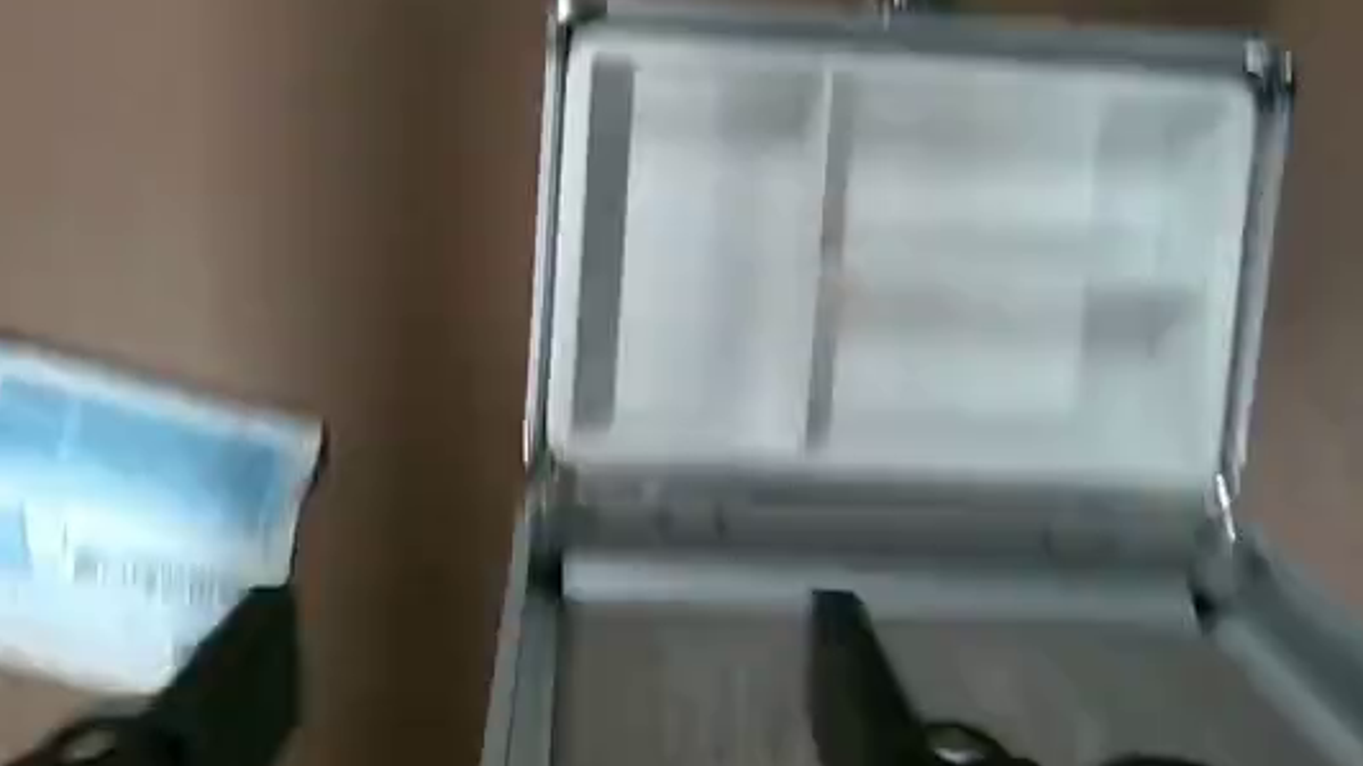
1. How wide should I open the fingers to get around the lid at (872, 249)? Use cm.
16.1 centimetres
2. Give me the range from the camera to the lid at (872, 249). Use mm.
352 millimetres
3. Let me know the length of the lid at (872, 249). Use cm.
24.4 centimetres
